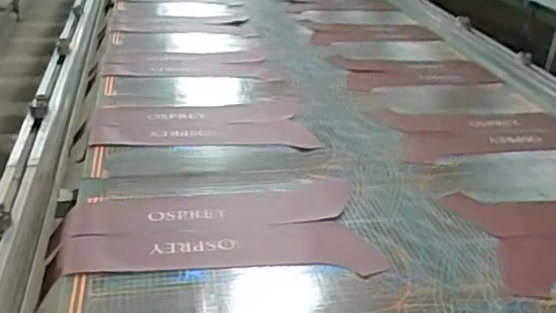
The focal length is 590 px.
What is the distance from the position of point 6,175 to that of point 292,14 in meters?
1.108

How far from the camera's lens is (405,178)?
103.1cm

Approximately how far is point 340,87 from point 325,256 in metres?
0.564

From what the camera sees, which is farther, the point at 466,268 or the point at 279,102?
the point at 279,102

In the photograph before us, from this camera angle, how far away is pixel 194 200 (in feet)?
3.124

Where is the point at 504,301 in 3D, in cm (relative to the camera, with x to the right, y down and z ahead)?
(30.0, 19.2, 77.5)

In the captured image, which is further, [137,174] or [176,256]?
[137,174]

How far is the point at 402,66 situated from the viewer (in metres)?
1.412

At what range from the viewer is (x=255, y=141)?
113.7 centimetres

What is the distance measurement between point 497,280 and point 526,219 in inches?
7.04

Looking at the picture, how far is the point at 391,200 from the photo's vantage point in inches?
38.30

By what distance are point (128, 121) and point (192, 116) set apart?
132mm

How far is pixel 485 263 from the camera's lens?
0.842 meters

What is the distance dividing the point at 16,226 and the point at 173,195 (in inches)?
9.44

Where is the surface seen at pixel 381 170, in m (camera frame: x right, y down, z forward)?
(0.185, 0.024, 1.047)

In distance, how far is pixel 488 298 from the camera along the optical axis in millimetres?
779

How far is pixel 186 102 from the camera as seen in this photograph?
1.307m

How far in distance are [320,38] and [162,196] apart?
2.561 feet

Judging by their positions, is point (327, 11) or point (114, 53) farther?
point (327, 11)

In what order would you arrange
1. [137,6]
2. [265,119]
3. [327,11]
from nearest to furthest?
1. [265,119]
2. [327,11]
3. [137,6]

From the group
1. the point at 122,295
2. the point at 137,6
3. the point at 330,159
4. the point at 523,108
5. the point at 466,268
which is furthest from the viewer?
the point at 137,6

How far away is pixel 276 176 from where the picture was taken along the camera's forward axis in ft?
3.398

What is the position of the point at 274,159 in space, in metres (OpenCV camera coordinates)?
(-0.007, 0.005, 1.083)
